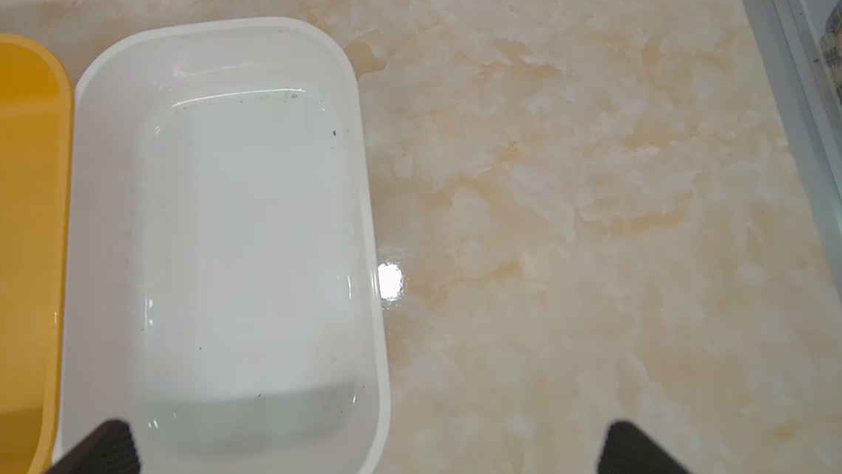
What's the horizontal offset of the white box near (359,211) from the tool tip in this view? left by 0.007m
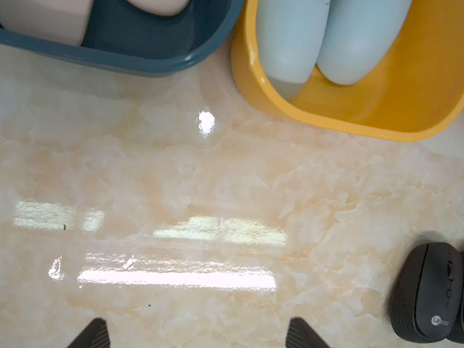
What's the horizontal offset of the blue bin near (136,61) from the tool tip in this view? left by 0.032m
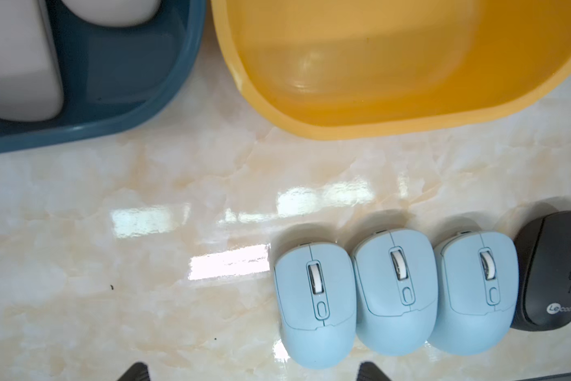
What's the horizontal offset of the round white logo near (552,310) from the tool tip in this view? right by 0.230m
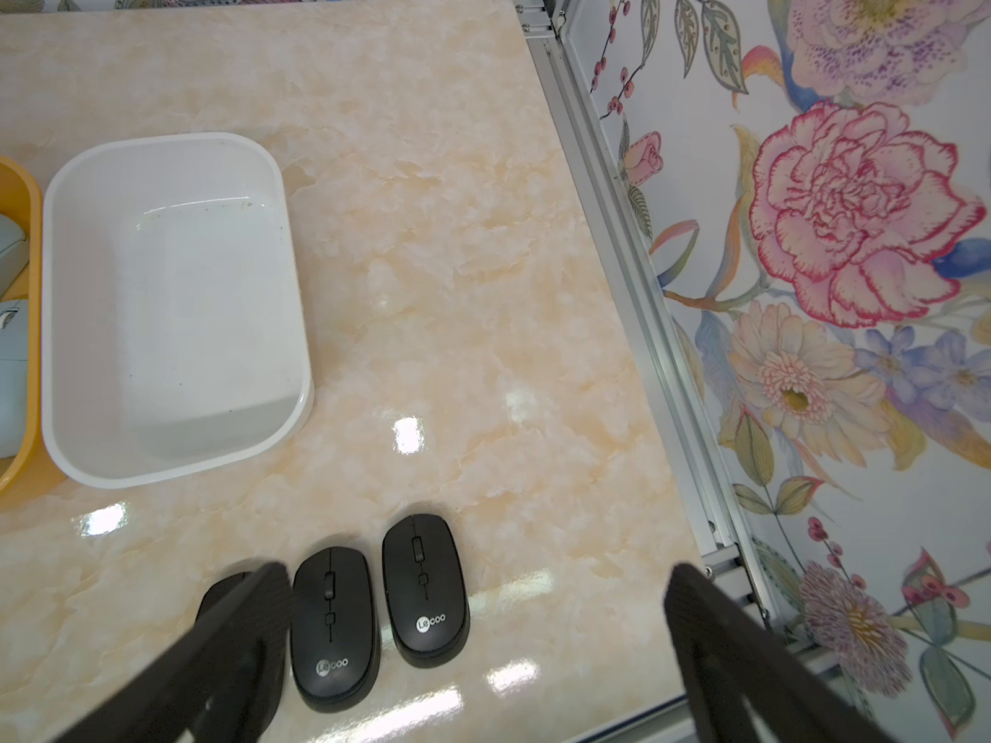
What's the horizontal offset of the white box near (168,308) from the tool tip in this view? left by 0.268m
